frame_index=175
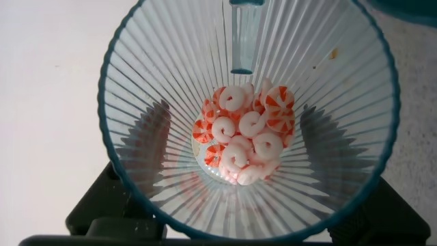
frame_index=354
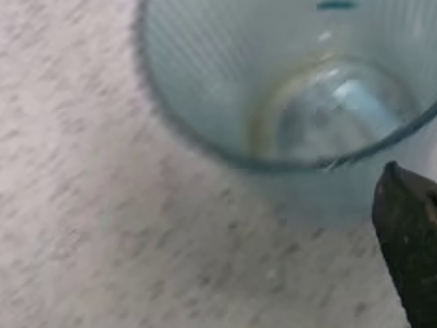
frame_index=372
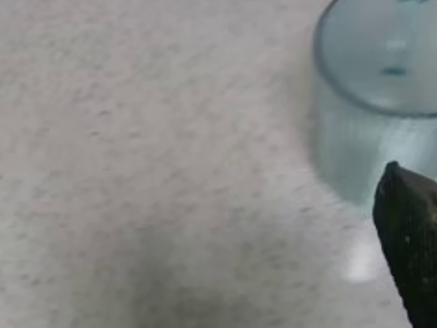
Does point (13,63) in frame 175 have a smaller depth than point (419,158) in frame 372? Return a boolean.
False

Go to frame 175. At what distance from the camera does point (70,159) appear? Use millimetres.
About 409 millimetres.

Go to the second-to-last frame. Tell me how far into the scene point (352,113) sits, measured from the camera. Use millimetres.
About 255 millimetres.

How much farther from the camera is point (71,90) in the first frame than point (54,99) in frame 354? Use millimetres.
90 millimetres.

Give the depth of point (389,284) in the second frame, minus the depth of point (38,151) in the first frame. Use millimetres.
-181 millimetres.

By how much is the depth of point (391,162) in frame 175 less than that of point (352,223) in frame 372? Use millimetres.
78 millimetres.

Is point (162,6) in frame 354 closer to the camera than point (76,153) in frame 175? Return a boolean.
True

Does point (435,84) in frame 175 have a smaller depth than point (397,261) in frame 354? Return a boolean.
False

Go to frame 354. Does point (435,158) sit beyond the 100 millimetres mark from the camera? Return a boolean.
True

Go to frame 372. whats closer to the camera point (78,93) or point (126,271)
Point (126,271).

